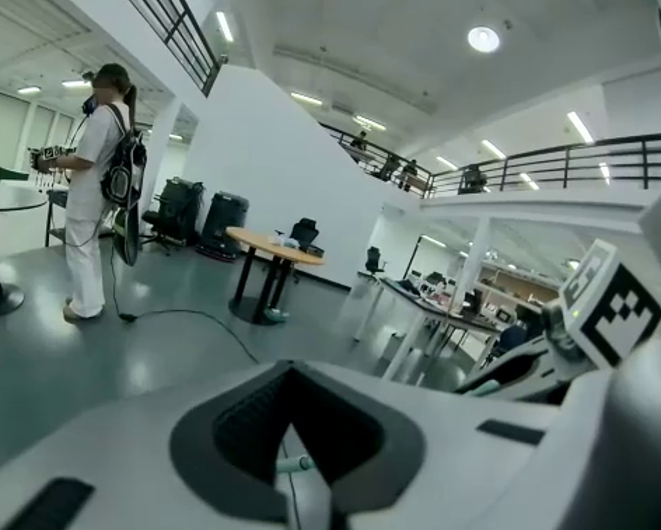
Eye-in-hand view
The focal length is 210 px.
I want to know how far the point at 411,133 is from the camera.
=> 635 cm.
Which object lies further away from the lens, the point at 276,247 or the point at 233,75?
=> The point at 233,75 is farther.
How do the point at 240,194 and the point at 341,264 compare, which is closer to the camera?
=> The point at 240,194 is the nearer one.
Depth of the point at 275,110 from the viewer?
=> Looks like 319 cm.
